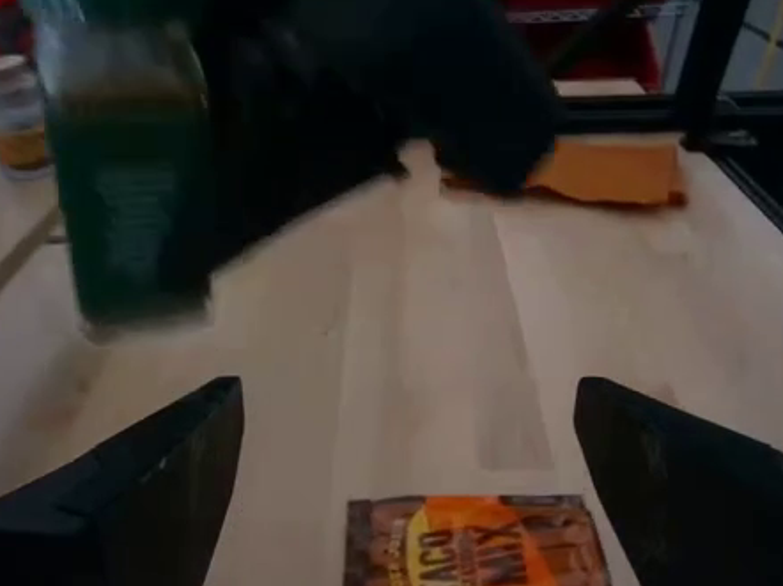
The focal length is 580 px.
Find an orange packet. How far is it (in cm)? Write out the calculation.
Position in the image: (477, 556)
Edges: (346, 555), (603, 555)
Size in the image = 603 - 346 = 257 px
Physical size: about 12.4 cm
Depth = focal length * physical size / size in the image = 580 * 12.4 / 257 = 28.0 cm
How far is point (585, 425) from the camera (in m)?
0.105
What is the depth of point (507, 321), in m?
0.429
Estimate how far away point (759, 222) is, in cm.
51.5
